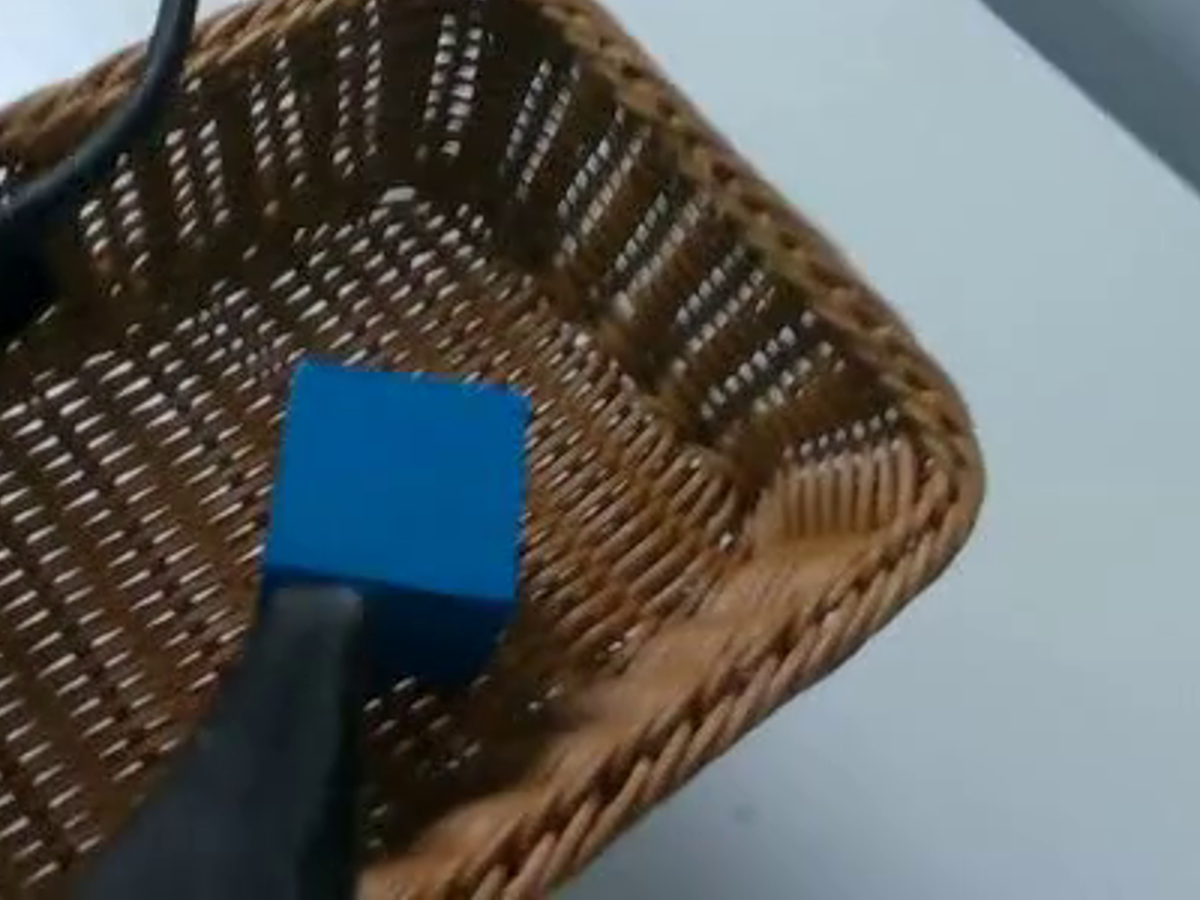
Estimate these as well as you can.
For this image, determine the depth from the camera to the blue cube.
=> 15.0 inches
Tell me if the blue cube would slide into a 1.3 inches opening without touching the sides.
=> no
